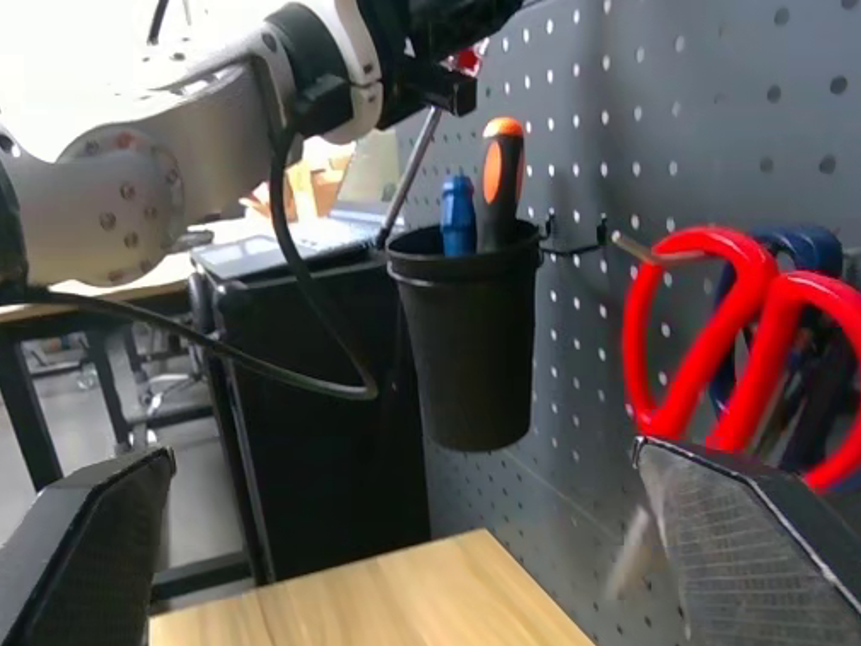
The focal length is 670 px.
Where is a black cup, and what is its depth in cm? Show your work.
Location: (471, 302)
Endpoints: (411, 341), (532, 334)
Size in the image = sqrt((532 - 411)^2 + (341 - 334)^2) = 121 px
True size ≈ 6.3 cm
Distance = focal length * true size / size in the image = 670 * 6.3 / 121 = 34.9 cm
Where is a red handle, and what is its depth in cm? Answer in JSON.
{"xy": [797, 290], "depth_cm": 19.5}
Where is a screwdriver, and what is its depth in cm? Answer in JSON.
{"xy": [505, 157], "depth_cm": 32.9}
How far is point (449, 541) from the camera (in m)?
0.593
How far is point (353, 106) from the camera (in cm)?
25.6
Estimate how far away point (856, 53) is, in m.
0.201
